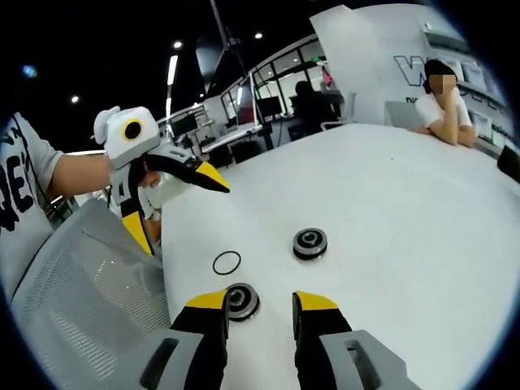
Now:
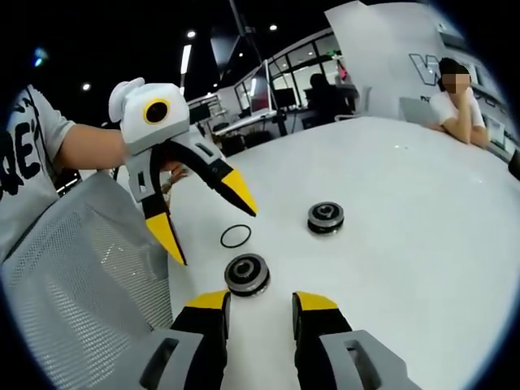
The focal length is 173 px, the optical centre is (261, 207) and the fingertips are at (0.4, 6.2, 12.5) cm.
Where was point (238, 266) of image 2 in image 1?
[230, 296]
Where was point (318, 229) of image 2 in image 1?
[303, 256]
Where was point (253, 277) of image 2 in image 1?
[244, 305]
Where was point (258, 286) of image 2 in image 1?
[250, 312]
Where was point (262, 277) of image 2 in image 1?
[252, 305]
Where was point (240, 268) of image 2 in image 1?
[232, 297]
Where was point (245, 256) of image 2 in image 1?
[237, 285]
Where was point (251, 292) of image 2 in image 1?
[244, 318]
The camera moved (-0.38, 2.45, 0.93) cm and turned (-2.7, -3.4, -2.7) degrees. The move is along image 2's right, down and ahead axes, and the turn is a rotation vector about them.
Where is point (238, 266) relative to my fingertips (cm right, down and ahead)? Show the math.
In image 1: (230, 296)
Lens distortion: too large to triangulate
Depth ≈ 15.1 cm
Right of the camera ≈ -2.1 cm
Down from the camera ≈ 5.5 cm
From the fingertips = (right, down, depth) - fingertips = (-2.1, 5.5, 15.1) - (0.4, 6.2, 12.5) = (-2.5, -0.7, 2.6) cm
Between the fingers? no
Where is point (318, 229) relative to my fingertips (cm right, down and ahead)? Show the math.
In image 1: (303, 256)
Lens distortion: small
Without the rotation = (303, 256) rotated by (2.7, 3.4, 2.7) degrees = (311, 250)
Shift in y = 250 - 229 = 21 px
Pixels from centre = 250 - 207 = 43 px
Depth = (focal length × move down - pixels from centre × move ahead) / shift = (173 × 2.45 - 43 × 0.93) / 21 = (423.85 - 39.99) / 21 = 383.86 / 21 = 18.3 cm
Right of the camera ≈ 6.2 cm
Down from the camera ≈ 2.5 cm
From the fingertips = (right, down, depth) - fingertips = (6.2, 2.5, 18.3) - (0.4, 6.2, 12.5) = (5.8, -3.7, 5.8) cm
Between the fingers? no
